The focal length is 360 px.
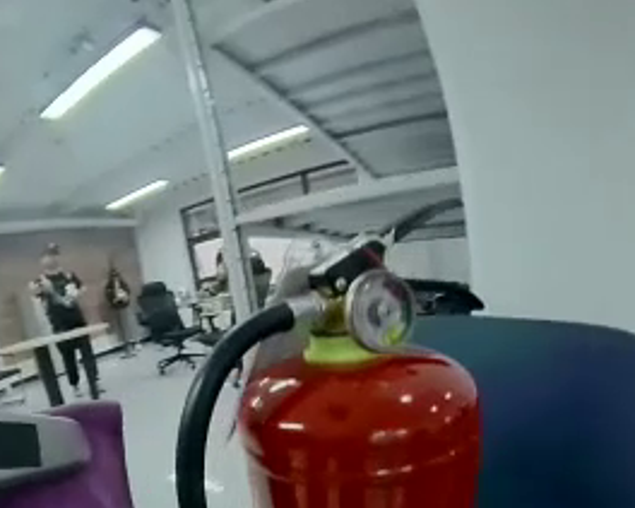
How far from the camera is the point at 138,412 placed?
265.9cm

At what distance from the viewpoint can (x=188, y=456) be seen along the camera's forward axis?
12.6 cm

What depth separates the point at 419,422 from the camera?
0.450 feet

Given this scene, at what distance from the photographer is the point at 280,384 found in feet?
0.52

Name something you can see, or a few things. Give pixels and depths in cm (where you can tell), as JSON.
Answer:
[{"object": "extinguisher", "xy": [361, 465], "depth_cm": 12.8}, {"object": "gauge", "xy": [371, 302], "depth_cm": 16.2}, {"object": "chair", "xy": [566, 501]}]

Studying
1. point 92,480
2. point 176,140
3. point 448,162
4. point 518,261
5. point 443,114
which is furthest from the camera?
point 176,140

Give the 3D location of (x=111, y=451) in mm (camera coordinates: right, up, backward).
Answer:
(-100, -94, -141)

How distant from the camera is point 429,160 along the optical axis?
220.7 centimetres

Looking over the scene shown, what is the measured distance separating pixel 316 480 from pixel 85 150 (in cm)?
499.5

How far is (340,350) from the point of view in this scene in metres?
0.17

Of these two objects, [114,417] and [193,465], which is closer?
[193,465]

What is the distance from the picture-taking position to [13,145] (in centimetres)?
319.2

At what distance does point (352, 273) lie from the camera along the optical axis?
180 mm

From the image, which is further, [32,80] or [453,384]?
[32,80]

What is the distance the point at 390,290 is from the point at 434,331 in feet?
0.84

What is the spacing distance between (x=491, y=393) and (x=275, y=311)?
0.26 m

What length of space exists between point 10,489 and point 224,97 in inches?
178.77

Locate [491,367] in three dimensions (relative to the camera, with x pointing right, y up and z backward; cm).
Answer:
(16.7, -9.3, -33.7)
